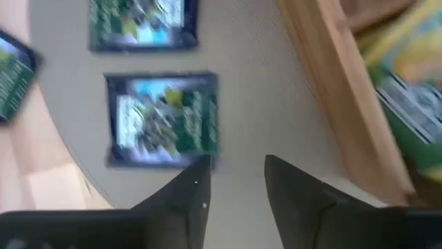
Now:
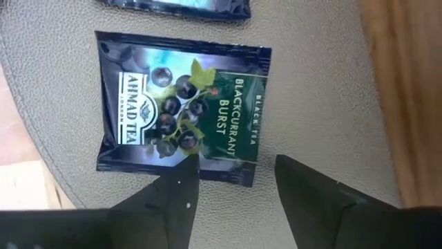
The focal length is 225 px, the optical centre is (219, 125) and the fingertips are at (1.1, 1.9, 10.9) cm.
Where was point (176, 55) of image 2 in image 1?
[154, 82]
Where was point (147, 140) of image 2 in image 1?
[139, 143]
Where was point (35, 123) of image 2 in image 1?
[67, 136]
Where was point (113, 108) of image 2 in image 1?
[114, 122]
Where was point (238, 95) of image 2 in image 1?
[198, 106]
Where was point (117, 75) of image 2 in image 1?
[117, 100]
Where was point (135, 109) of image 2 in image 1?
[129, 121]
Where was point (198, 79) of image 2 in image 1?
[170, 97]
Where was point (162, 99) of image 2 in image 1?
[147, 113]
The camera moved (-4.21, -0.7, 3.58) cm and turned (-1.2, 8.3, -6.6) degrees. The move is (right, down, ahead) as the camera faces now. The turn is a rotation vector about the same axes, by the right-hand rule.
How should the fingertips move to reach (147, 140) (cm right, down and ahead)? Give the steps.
Same point in image 1: (139, 143)
Lens distortion: small
Corrected for the turn = (139, 143) rotated by (1.2, -8.3, 6.6) degrees = (99, 127)
Shift in x = 99 - 147 = -48 px
Pixels from centre = 99 - 219 = -120 px
Depth = (focal length * move right - pixels from centre * move ahead) / shift = (225 * (-4.21) - (-120) * 3.58) / (-48) = (-947.25 - (-429.6)) / (-48) = -517.65 / (-48) = 10.8 cm
Right of the camera = (x - centre x) * depth / focal length = (147 - 219) * 10.8 / 225 = -3.5 cm
Down from the camera = (y - centre y) * depth / focal length = (140 - 125) * 10.8 / 225 = 0.7 cm
Offset = (right, down, depth) - fingertips = (-3.5, 0.7, 10.8) - (1.1, 1.9, 10.9) = (-4.6, -1.2, -0.1) cm
Would closing now pinch that exact spot? maybe
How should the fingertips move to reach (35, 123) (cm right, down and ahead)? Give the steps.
Same point in image 1: (67, 136)
Lens distortion: small
Corrected for the turn = (67, 136) rotated by (1.2, -8.3, 6.6) degrees = (14, 111)
Shift in x = 14 - 35 = -21 px
Pixels from centre = 14 - 219 = -205 px
Depth = (focal length * move right - pixels from centre * move ahead) / shift = (225 * (-4.21) - (-205) * 3.58) / (-21) = (-947.25 - (-733.9)) / (-21) = -213.35 / (-21) = 10.2 cm
Right of the camera = (x - centre x) * depth / focal length = (35 - 219) * 10.2 / 225 = -8.3 cm
Down from the camera = (y - centre y) * depth / focal length = (123 - 125) * 10.2 / 225 = -0.1 cm
Offset = (right, down, depth) - fingertips = (-8.3, -0.1, 10.2) - (1.1, 1.9, 10.9) = (-9.4, -2.0, -0.7) cm
Would closing now pinch that exact spot? no
